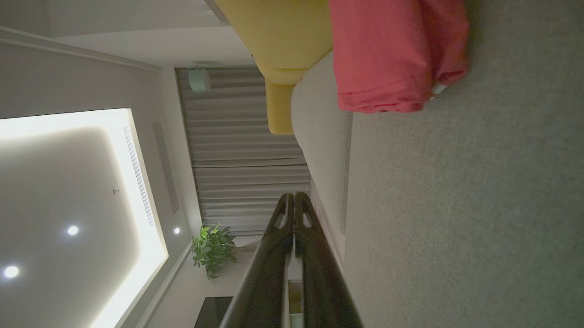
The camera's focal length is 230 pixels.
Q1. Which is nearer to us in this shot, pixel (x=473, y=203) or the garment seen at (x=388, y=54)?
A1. Pixel (x=473, y=203) is nearer the lens.

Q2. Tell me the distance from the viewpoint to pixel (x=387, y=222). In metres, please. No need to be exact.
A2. Roughly 0.23 m from the viewpoint.

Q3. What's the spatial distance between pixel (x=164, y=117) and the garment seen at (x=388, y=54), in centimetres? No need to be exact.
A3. Just about 398 cm.

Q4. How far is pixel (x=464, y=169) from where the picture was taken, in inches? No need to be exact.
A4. 5 in.

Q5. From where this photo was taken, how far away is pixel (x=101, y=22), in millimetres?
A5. Roughly 1472 mm from the viewpoint.

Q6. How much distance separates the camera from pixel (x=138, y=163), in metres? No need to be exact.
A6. That's 2.84 m.

